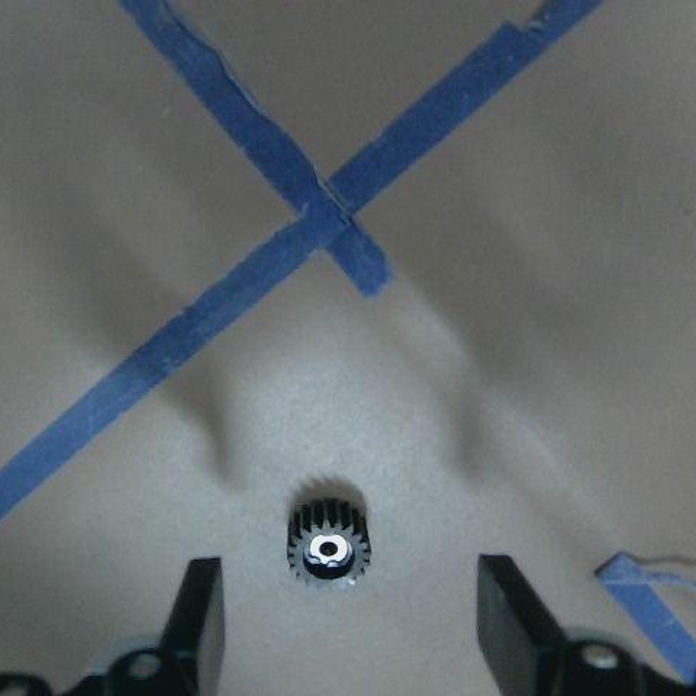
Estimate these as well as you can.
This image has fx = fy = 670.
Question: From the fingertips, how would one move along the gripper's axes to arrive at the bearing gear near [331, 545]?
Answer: left: 4 mm / up: 6 mm / forward: 16 mm

